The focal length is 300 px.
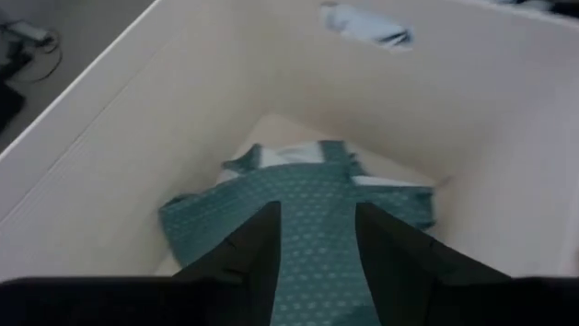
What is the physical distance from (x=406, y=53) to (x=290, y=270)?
19.8 centimetres

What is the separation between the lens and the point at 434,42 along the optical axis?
0.226m

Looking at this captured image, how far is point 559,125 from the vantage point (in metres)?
0.181

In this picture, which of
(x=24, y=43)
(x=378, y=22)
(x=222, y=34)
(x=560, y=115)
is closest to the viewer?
(x=560, y=115)

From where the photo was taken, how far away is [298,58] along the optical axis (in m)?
0.317

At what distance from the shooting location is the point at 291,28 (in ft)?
0.946

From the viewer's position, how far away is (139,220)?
11.57 inches

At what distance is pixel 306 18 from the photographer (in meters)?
0.271

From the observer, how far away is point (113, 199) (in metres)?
0.260

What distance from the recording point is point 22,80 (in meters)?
1.885

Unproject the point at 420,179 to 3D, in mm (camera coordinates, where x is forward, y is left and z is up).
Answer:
(358, -158, -20)

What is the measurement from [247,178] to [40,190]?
0.152 m

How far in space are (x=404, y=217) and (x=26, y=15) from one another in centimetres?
299.2

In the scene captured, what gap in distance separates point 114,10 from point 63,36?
38.3cm

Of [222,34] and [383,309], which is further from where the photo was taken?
[222,34]

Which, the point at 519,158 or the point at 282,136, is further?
the point at 282,136

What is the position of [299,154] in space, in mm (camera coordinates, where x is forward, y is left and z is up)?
(301, -10, 9)
